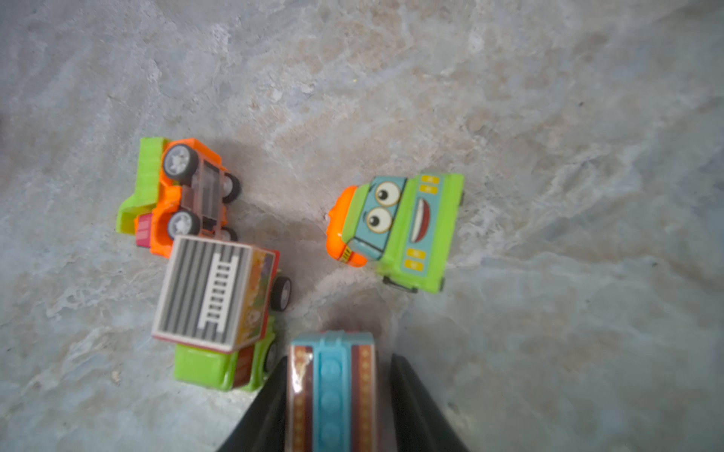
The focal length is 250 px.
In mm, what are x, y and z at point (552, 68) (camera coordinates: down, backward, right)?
(-68, -117, 97)

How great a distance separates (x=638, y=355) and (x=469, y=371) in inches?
2.34

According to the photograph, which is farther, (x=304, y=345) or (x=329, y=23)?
(x=329, y=23)

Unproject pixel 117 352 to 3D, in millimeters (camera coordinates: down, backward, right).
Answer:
(52, -111, -99)

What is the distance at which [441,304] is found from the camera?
10.2cm

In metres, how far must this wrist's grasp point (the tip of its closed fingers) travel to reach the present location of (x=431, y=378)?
0.035

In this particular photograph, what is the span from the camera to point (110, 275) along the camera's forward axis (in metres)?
0.119

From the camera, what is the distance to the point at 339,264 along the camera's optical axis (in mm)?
109

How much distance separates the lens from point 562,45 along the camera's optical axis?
11.9 cm

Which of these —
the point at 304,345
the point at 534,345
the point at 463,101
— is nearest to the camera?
the point at 304,345

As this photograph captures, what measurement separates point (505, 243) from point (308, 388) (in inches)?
3.57

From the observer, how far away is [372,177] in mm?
115

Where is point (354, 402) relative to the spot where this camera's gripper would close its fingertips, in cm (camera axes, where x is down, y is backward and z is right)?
(-0.6, 2.7, 0.4)

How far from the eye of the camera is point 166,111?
0.135 m

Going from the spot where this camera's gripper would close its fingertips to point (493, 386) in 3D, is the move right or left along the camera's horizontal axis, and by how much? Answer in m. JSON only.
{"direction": "right", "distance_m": 0.057}

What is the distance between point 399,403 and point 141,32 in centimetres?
21.9

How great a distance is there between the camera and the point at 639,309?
0.310 ft

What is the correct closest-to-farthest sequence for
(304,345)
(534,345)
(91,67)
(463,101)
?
(304,345), (534,345), (463,101), (91,67)

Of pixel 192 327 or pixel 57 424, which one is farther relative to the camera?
pixel 57 424

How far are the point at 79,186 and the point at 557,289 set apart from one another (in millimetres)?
226

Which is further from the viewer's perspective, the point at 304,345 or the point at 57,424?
the point at 57,424

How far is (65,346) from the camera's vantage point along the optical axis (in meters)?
0.114

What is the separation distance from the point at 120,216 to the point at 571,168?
18.2cm

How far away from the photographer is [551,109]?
0.113 meters

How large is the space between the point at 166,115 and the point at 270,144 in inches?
2.40

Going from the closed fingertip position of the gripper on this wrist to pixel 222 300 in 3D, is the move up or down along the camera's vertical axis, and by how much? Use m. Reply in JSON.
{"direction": "up", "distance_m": 0.030}

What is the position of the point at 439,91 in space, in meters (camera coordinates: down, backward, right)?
(-0.060, -0.121, 0.046)
